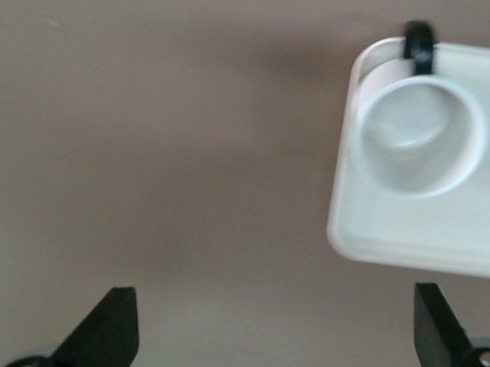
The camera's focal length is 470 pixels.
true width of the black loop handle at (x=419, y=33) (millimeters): 21
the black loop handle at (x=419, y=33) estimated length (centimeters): 4.0
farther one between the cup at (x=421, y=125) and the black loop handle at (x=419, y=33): cup
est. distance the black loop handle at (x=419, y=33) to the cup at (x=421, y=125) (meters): 0.110
